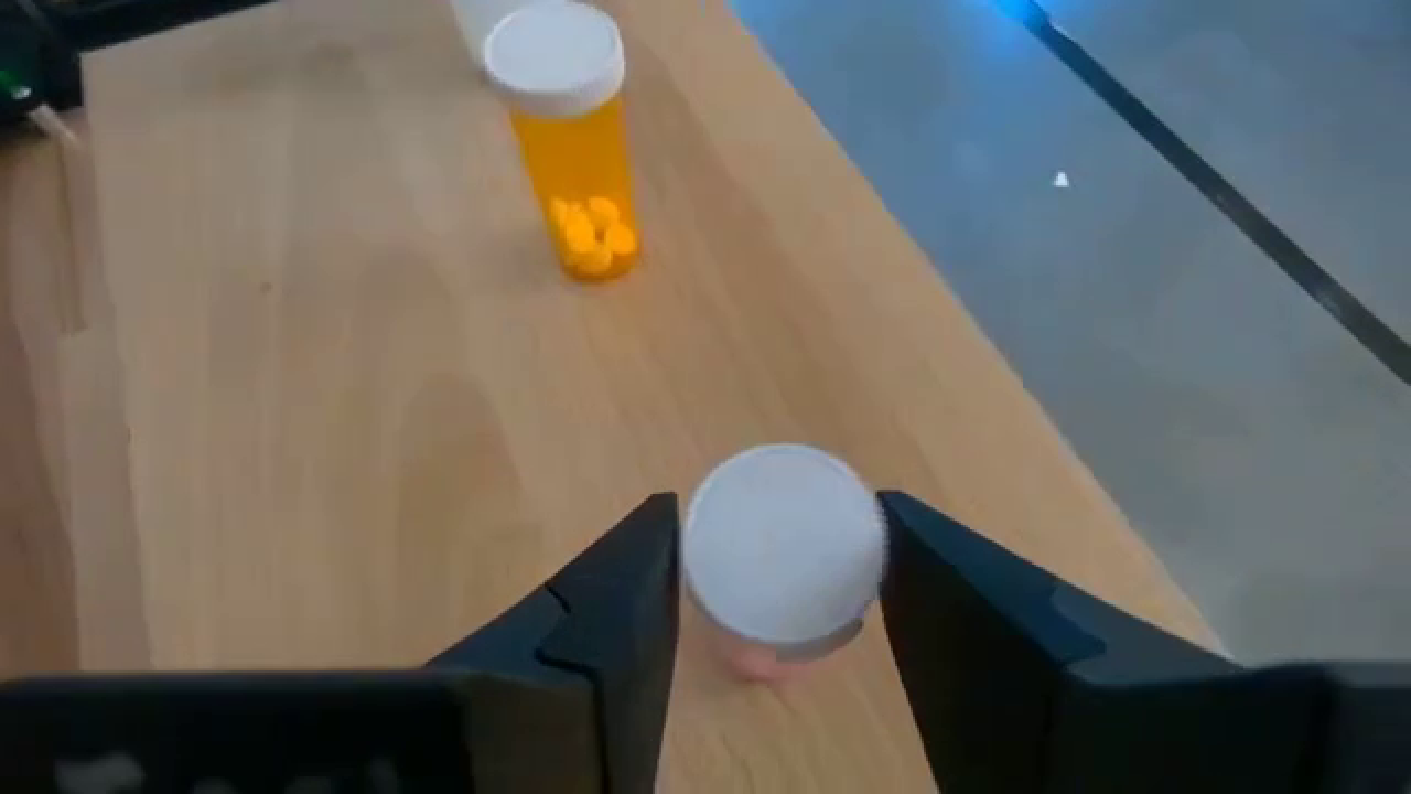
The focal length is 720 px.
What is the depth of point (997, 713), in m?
0.070
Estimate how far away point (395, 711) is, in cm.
3.5
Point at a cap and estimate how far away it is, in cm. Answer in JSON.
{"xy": [556, 65], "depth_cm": 13.2}
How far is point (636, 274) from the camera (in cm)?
17.7
